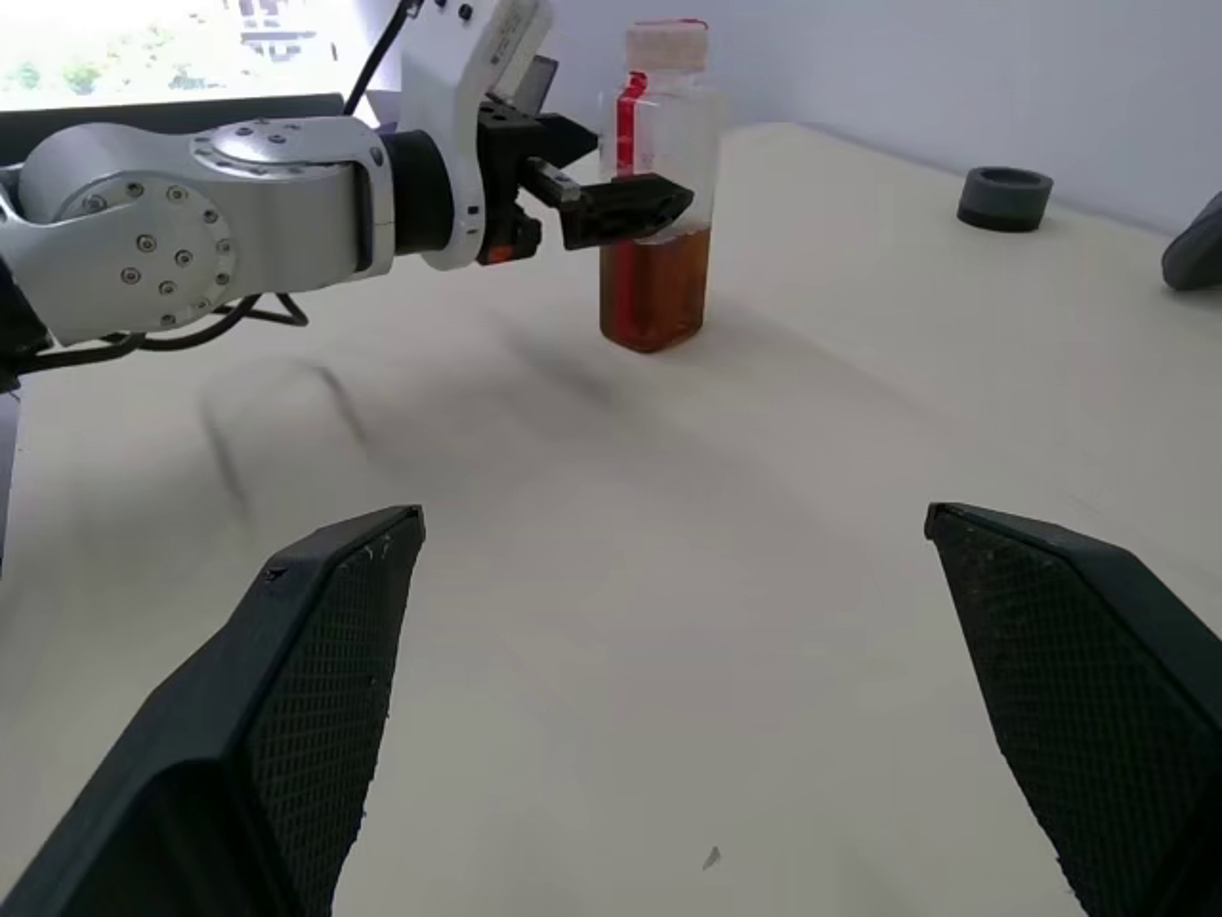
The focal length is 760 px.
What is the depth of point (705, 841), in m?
0.204
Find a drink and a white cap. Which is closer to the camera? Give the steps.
Drink: pixel (655, 285), depth ~ 39.3 cm
White cap: pixel (676, 42), depth ~ 33.6 cm
Depths: 33.6 < 39.3
Closer: white cap
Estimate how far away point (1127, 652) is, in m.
0.065
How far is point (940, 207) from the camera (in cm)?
60.6
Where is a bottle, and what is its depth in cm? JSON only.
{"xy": [663, 119], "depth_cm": 34.5}
